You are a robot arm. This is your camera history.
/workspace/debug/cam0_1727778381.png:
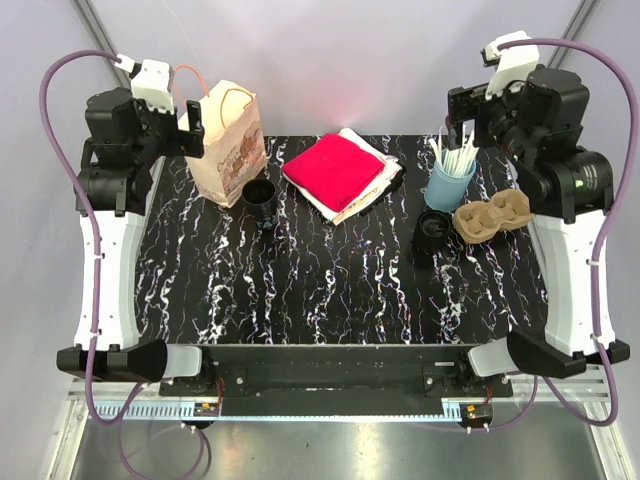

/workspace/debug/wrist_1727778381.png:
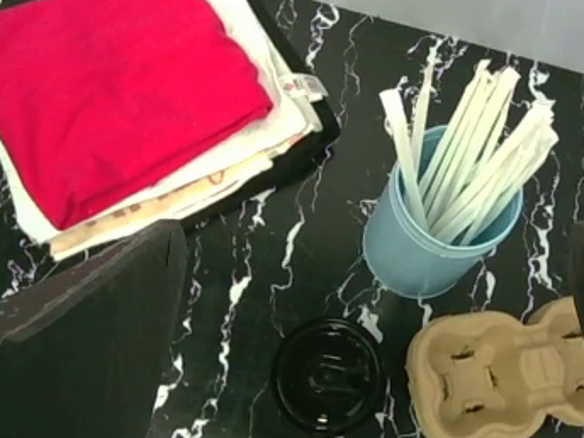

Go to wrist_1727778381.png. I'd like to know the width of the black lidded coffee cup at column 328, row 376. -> ~8.4 cm
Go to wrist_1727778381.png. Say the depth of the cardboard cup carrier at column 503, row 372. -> ~57.1 cm
